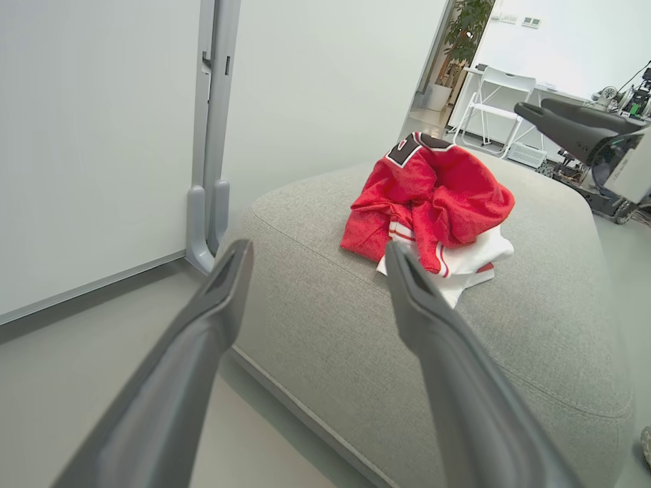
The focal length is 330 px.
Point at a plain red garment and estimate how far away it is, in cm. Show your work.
Position in the image: (433, 194)
Edges: (368, 178), (475, 240)
Span in the image = √((475 - 368)² + (240 - 178)²) = 124 px
Actual span ≈ 14.3 cm
Distance = focal length × actual span / span in the image = 330 × 14.3 / 124 = 38.1 cm
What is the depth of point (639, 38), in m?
2.643
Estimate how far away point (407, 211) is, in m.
0.391
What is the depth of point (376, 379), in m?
0.370
